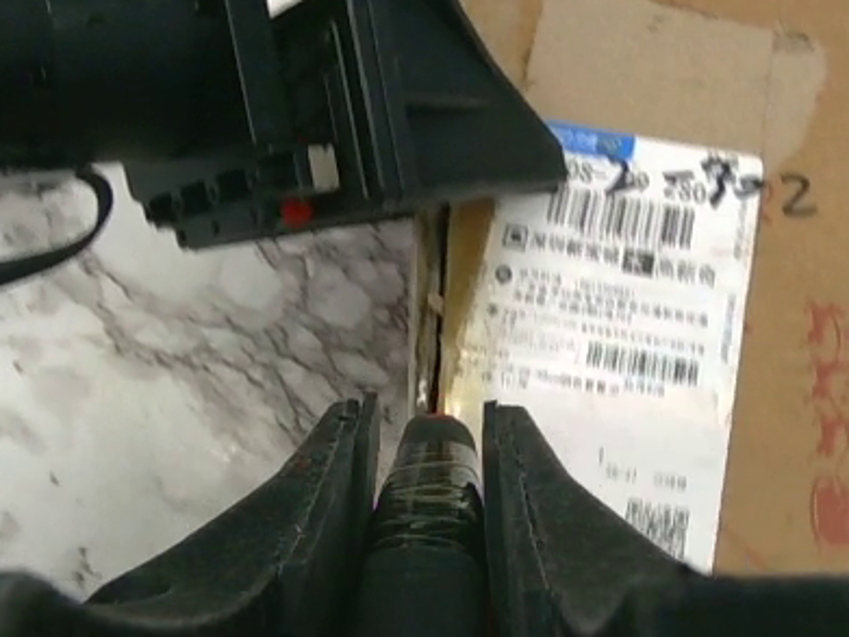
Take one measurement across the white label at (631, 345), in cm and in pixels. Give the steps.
True size: about 7.5 cm
Opposite edges: (465, 322), (736, 360)
Size in the image = sqrt((736 - 465)^2 + (360 - 322)^2) = 274 px
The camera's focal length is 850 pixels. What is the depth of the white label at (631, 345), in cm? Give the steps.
Distance from the camera = focal length * true size / size in the image = 850 * 7.5 / 274 = 23.3 cm
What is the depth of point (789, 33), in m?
0.268
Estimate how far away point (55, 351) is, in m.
0.371
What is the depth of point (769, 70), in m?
0.263
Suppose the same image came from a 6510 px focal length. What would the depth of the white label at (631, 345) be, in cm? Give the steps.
Distance from the camera = focal length * true size / size in the image = 6510 * 7.5 / 274 = 178.2 cm
